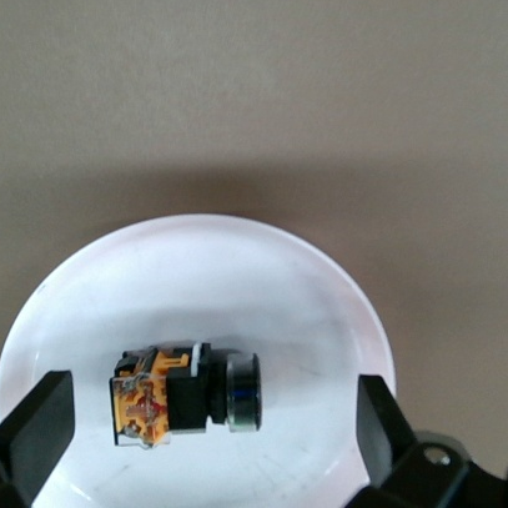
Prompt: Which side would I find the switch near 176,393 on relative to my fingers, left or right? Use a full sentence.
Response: Compared with the jaws, the switch near 176,393 is off to the left.

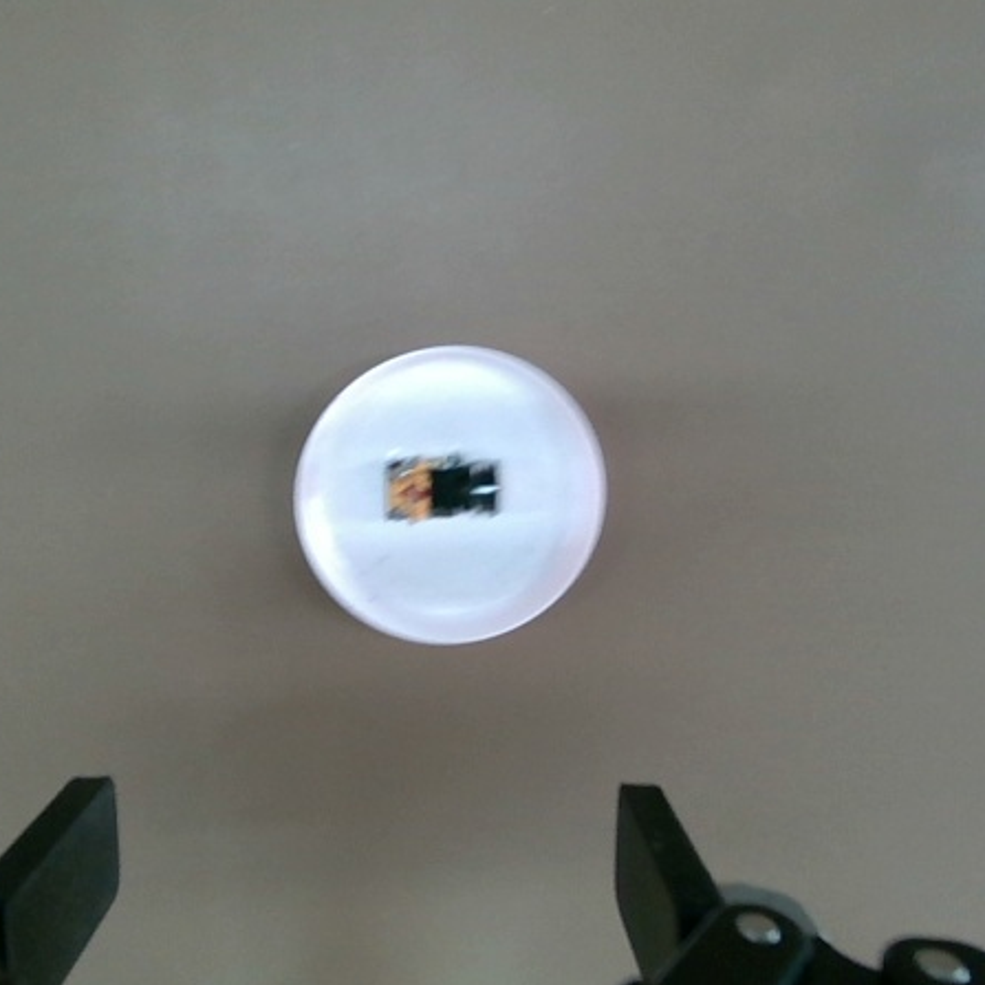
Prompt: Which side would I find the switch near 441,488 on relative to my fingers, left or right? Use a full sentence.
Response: Compared with the jaws, the switch near 441,488 is off to the right.

